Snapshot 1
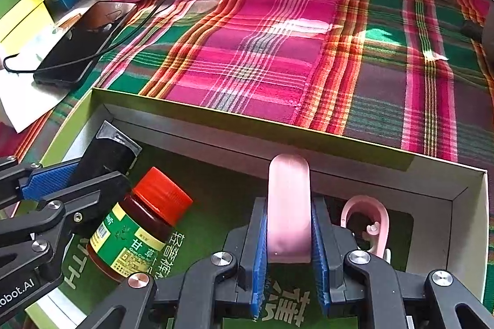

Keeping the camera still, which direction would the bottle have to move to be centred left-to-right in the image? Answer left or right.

right

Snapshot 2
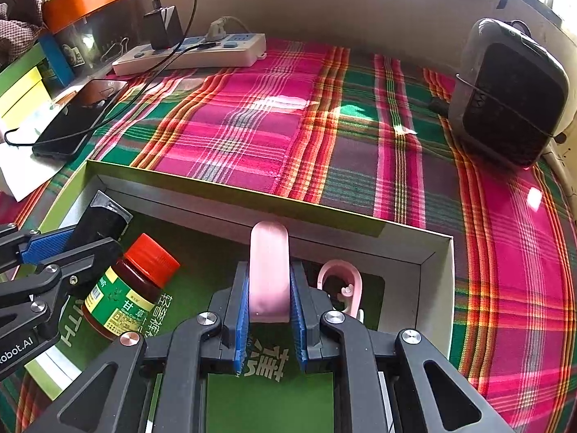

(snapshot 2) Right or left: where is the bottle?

left

